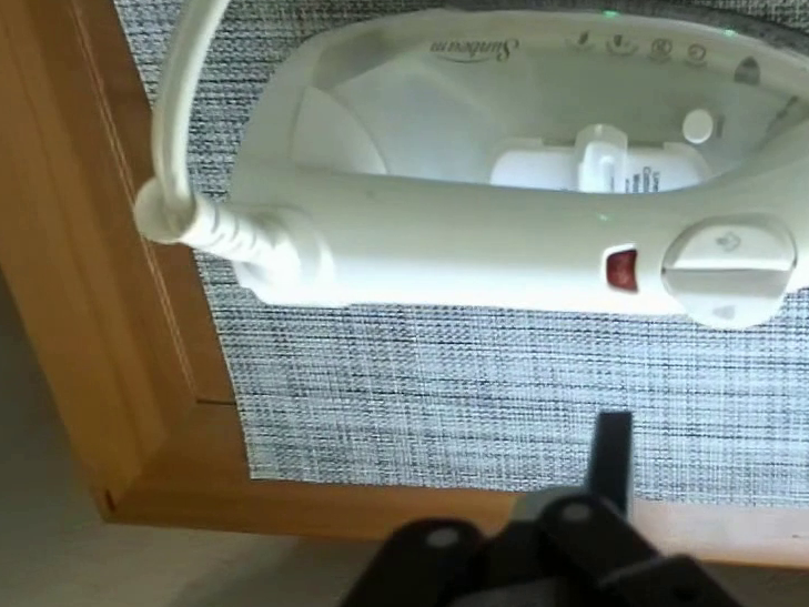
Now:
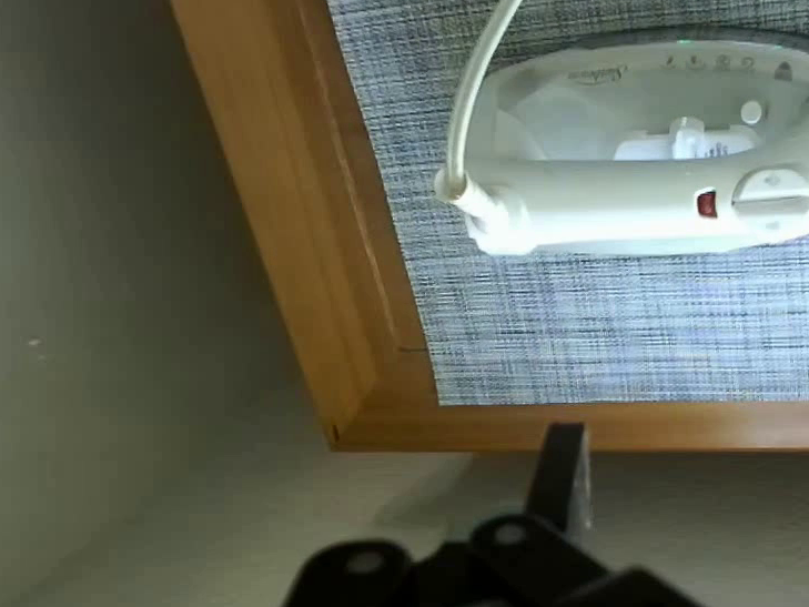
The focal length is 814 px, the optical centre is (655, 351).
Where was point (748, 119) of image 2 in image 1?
[693, 136]
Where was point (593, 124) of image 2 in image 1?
[462, 123]
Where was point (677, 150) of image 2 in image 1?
[585, 173]
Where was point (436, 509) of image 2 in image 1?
[251, 598]
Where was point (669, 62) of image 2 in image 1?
[583, 41]
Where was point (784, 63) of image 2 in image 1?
[749, 59]
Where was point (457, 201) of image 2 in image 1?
[187, 237]
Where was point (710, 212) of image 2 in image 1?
[627, 283]
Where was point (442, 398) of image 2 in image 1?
[254, 469]
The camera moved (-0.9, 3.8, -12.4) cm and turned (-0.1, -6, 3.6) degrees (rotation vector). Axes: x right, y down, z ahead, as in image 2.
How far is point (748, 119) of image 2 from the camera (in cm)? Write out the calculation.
In image 1: (693, 136)
Lens distortion: small
With the camera's turn undone = (693, 136) rotated by (0.1, 6, -3.6) degrees = (765, 128)
Shift in x = 765 − 748 = 17 px
Pixels from centre = 765 − 655 = 110 px
Depth = (focal length × move right − pixels from centre × move ahead) / shift = (814 × (-0.9) − 110 × (-12.4)) / 17 = (-732.6 − (-1364)) / 17 = 631.4 / 17 = 37.1 cm
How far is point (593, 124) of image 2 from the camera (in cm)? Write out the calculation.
In image 1: (462, 123)
Lens distortion: small
With the camera's turn undone = (462, 123) rotated by (0.1, 6, -3.6) degrees = (536, 136)
Shift in x = 536 − 593 = -57 px
Pixels from centre = 536 − 655 = -119 px
Depth = (focal length × move right − pixels from centre × move ahead) / shift = (814 × (-0.9) − (-119) × (-12.4)) / (-57) = (-732.6 − 1475.6) / (-57) = -2208.2 / (-57) = 38.7 cm
